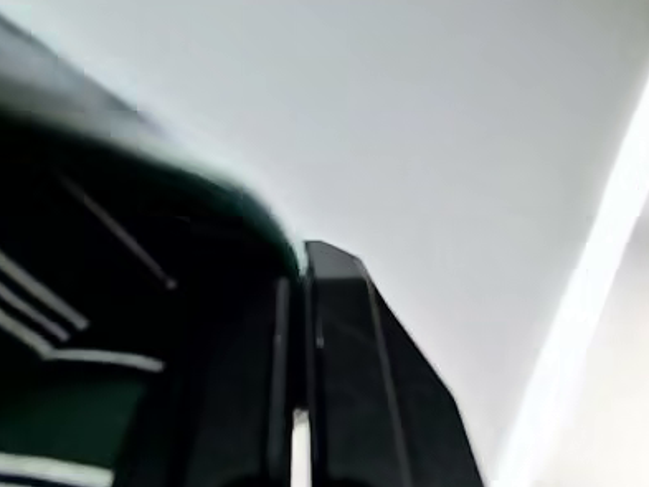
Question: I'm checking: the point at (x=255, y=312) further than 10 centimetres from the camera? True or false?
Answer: False.

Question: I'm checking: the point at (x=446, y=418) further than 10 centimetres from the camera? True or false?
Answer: False.

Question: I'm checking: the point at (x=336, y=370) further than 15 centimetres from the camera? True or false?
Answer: False.

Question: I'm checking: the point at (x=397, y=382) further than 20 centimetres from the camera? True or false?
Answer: False.

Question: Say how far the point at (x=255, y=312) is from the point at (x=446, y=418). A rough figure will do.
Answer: Approximately 0.03 metres.

